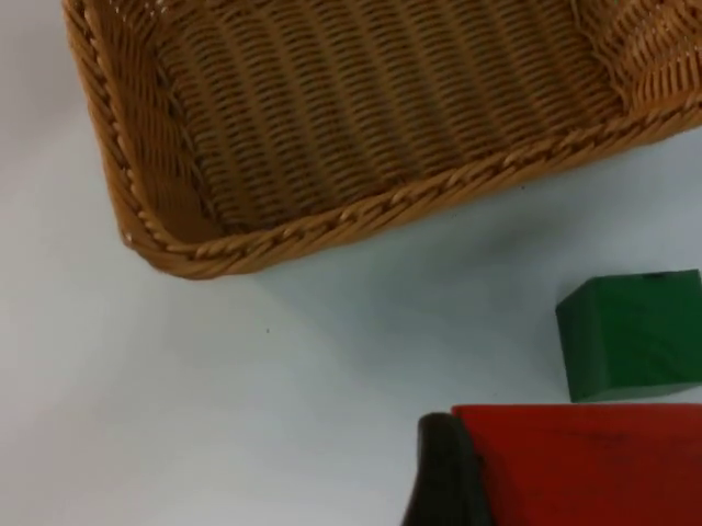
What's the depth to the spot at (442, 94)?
roughly 36.0 cm
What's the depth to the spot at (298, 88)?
roughly 35.9 cm
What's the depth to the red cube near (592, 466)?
roughly 10.8 cm
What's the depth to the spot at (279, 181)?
roughly 34.2 cm
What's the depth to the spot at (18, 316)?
roughly 33.0 cm
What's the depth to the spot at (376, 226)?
roughly 27.9 cm
